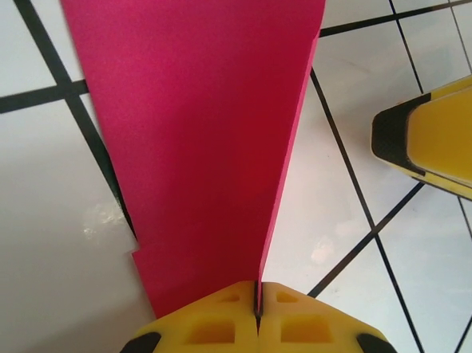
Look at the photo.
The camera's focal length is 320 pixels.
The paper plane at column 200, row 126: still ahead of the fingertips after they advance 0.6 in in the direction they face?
yep

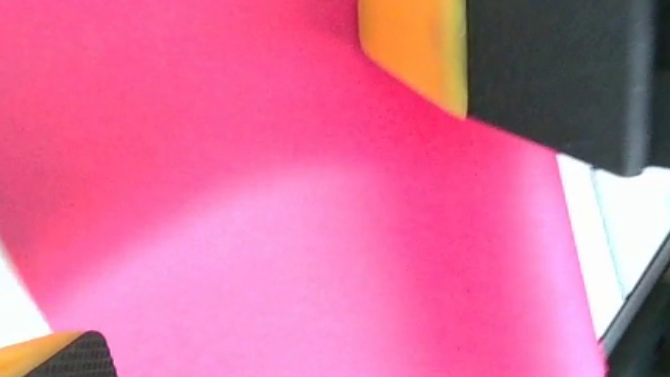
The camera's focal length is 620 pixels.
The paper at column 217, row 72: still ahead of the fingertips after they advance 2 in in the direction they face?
yep

